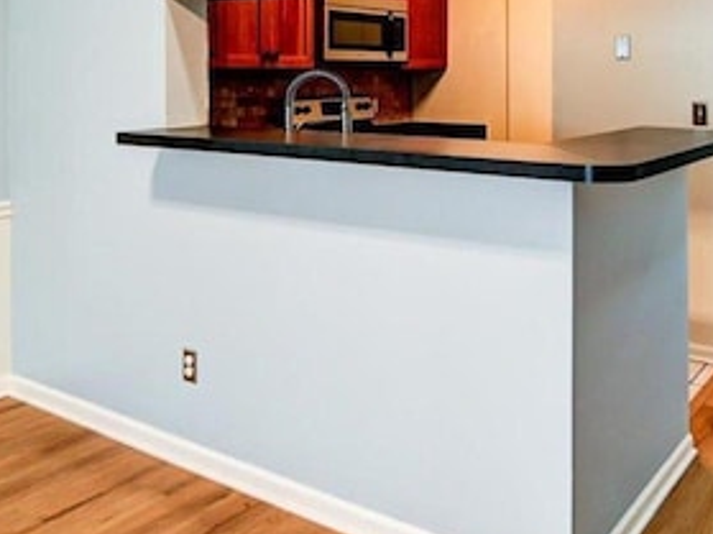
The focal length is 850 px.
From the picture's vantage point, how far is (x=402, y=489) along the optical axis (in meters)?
2.41

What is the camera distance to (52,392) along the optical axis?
11.8ft

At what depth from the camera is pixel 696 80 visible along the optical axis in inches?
137

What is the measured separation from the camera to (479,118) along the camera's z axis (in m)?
4.69

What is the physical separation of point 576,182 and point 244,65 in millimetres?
2330

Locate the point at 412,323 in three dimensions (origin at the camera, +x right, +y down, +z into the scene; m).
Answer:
(0.16, 0.15, 2.30)

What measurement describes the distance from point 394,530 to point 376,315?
1.93 feet

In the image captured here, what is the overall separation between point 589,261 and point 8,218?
8.33 feet

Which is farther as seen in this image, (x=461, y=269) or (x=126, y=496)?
(x=126, y=496)

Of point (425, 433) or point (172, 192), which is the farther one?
point (172, 192)

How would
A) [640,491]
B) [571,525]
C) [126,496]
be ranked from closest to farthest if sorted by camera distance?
[571,525]
[640,491]
[126,496]

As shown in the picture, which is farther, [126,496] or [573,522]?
[126,496]

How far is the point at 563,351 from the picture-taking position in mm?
1992

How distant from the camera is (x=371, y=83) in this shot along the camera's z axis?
189 inches

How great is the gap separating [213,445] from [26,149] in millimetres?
1458

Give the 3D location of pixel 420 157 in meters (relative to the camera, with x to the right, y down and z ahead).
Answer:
(0.16, -0.27, 2.05)

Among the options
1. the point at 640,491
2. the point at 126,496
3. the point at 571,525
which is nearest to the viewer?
the point at 571,525

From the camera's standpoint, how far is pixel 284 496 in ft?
8.90

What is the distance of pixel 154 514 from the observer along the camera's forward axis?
2750 millimetres

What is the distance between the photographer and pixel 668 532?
2406 mm

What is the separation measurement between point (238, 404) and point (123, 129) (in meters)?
1.06

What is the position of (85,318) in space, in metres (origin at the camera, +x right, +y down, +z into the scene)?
(-0.97, 0.17, 3.39)

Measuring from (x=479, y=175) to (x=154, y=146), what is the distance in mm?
1241
